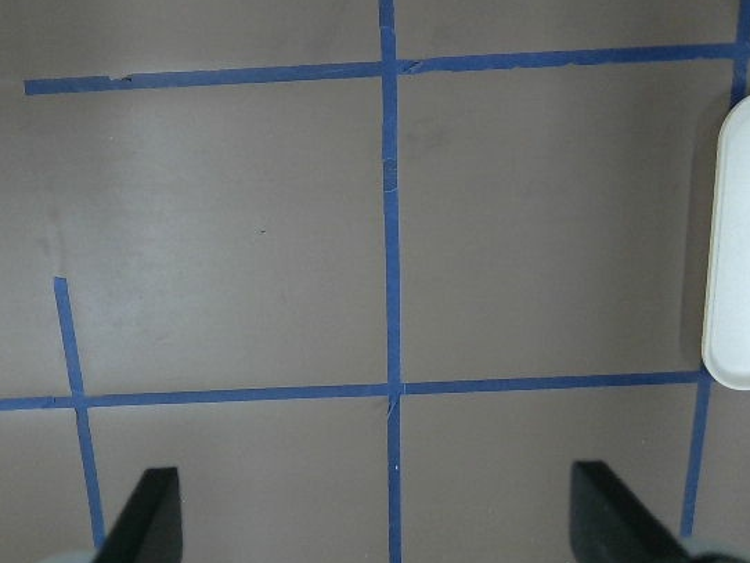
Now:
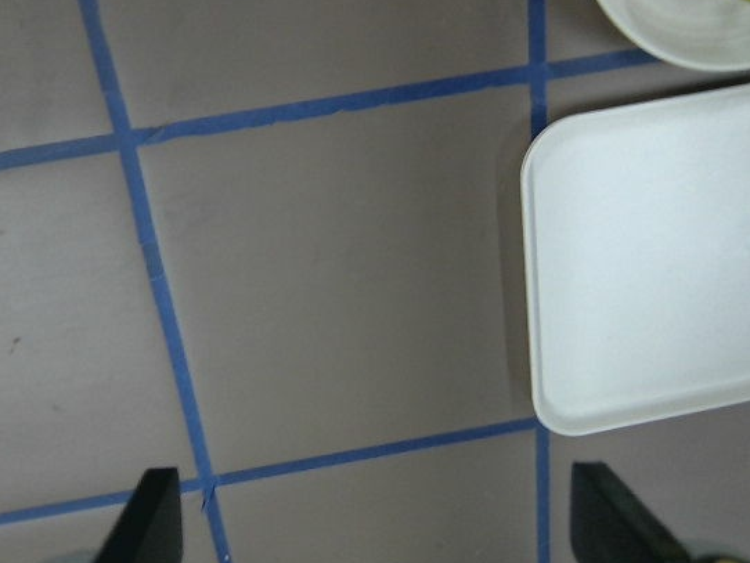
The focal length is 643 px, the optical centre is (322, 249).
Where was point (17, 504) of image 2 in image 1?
[226, 384]
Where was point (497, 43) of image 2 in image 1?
[711, 19]
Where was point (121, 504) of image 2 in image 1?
[314, 399]
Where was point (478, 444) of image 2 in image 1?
[641, 391]
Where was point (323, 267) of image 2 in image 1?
[531, 200]
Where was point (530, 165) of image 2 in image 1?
[728, 129]
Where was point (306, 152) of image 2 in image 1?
[535, 95]
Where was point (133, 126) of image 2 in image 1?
[398, 57]
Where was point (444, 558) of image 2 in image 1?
hidden
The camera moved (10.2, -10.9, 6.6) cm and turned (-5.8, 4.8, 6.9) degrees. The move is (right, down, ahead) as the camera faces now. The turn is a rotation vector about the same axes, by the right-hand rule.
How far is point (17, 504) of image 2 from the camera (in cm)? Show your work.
Match in image 1: (226, 384)
Lens distortion: small
Without the rotation = (226, 384) rotated by (5.8, -4.8, -6.9) degrees = (185, 333)
Disparity in y = 333 - 504 = -171 px
Pixels from centre = 333 - 249 = 84 px
Depth = (focal length · move down - pixels from centre · move ahead) / disparity = (643 · (-10.9) - 84 · 6.6) / (-171) = (-7008.7 - 554.4) / (-171) = -7563.1 / (-171) = 44.2 cm
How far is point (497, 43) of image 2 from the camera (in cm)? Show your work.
Match in image 1: (711, 19)
Lens distortion: small
Without the rotation = (711, 19) rotated by (5.8, -4.8, -6.9) degrees = (623, -88)
Disparity in y = -88 - 43 = -131 px
Pixels from centre = -88 - 249 = -337 px
Depth = (focal length · move down - pixels from centre · move ahead) / disparity = (643 · (-10.9) - (-337) · 6.6) / (-131) = (-7008.7 - (-2224.2)) / (-131) = -4784.5 / (-131) = 36.5 cm
